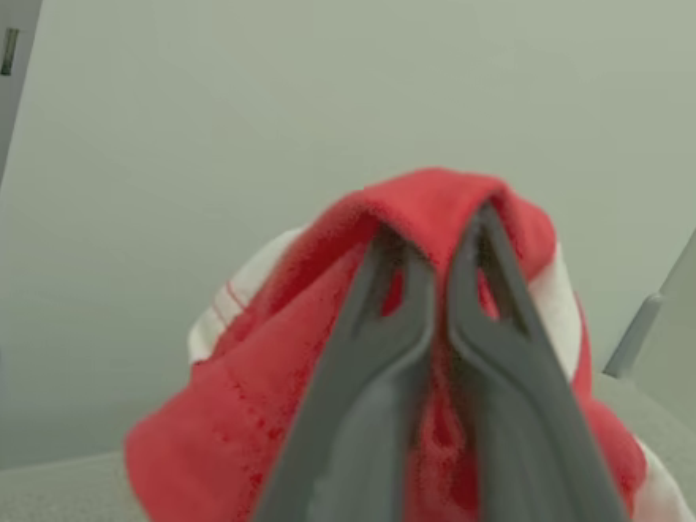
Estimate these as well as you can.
From the viewpoint, the point at 620,212 is farther than the point at 427,121 by approximately 256 millimeters.
Looking at the point at 374,30 and the point at 494,133, the camera sits closer to the point at 374,30.
The estimated depth of the point at 440,30 from the camera is 683 millimeters.
How much farther the point at 589,244 is than the point at 350,122 from the camera: 293 millimeters.
The segment joining the point at 440,30 and the point at 589,244 has a length of 427 millimeters.
